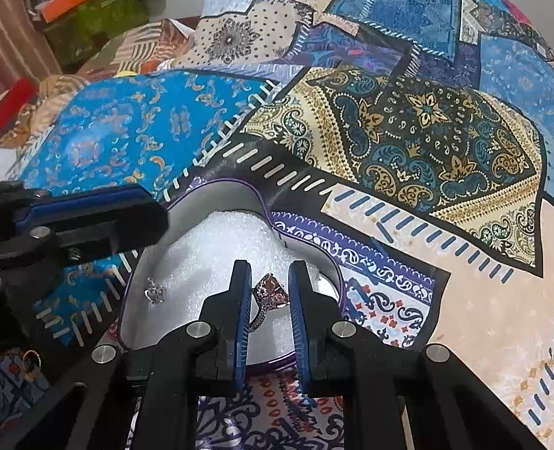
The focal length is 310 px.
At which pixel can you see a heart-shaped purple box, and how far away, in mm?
(156, 260), 143 mm

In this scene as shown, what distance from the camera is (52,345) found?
5.49 inches

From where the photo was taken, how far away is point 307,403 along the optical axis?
0.127 metres

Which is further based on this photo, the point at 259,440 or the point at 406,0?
the point at 406,0

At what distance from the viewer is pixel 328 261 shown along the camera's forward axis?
5.71 inches

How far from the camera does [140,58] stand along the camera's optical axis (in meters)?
0.770

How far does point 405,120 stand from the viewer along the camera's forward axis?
19.7cm

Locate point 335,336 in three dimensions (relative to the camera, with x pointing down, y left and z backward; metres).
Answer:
(0.030, -0.016, -0.078)

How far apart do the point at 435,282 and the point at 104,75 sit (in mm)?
1013

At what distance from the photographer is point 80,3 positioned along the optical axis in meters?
0.902

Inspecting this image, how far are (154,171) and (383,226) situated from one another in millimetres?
162

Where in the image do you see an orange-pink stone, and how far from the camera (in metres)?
(270, 292), 0.138 metres

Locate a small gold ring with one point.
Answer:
[32,361]

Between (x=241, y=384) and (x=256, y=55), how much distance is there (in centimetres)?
48.4

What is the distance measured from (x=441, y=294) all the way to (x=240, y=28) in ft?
1.665

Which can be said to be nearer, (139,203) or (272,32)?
(139,203)

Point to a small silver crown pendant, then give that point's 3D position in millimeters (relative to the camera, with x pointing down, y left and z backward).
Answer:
[156, 292], at (33, 57, -135)

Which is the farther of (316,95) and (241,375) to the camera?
(316,95)

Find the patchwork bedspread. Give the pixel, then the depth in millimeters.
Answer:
(423, 136), 194 millimeters

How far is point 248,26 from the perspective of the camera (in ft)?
1.469

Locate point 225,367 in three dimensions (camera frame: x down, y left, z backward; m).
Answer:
(0.037, 0.013, -0.072)

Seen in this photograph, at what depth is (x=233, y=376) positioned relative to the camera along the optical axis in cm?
7.0
